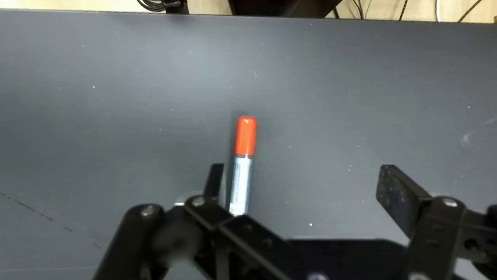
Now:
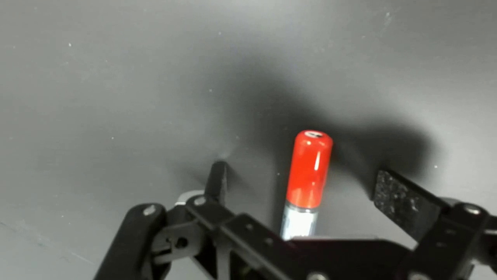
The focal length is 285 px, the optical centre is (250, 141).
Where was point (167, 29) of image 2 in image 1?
[150, 79]
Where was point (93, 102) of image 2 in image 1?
[103, 118]
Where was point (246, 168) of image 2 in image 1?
[193, 154]
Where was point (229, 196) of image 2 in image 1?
[183, 172]
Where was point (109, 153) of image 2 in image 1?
[110, 149]
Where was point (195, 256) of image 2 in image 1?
on the gripper
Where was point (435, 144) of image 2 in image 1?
[289, 135]
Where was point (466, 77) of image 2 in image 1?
[296, 101]
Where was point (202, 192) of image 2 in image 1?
[167, 170]
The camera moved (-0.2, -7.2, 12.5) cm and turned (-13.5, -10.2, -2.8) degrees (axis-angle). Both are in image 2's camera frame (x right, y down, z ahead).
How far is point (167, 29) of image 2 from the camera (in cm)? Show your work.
Match in image 1: (150, 79)
Lens distortion: small
Without the rotation = (150, 79) rotated by (13.5, 10.2, 2.8) degrees = (203, 4)
Shift in x = 203 - 167 = 36 px
Pixels from centre = 203 - 250 = -47 px
Depth = (focal length * move right - pixels from centre * move ahead) / shift = (285 * (-0.2) - (-47) * 12.5) / 36 = (-57 - (-587.5)) / 36 = 530.5 / 36 = 14.7 cm
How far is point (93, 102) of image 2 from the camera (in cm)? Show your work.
Match in image 1: (103, 118)
Lens distortion: small
Without the rotation = (103, 118) rotated by (13.5, 10.2, 2.8) degrees = (160, 46)
Shift in x = 160 - 93 = 67 px
Pixels from centre = 160 - 250 = -90 px
Depth = (focal length * move right - pixels from centre * move ahead) / shift = (285 * (-0.2) - (-90) * 12.5) / 67 = (-57 - (-1125)) / 67 = 1068 / 67 = 15.9 cm
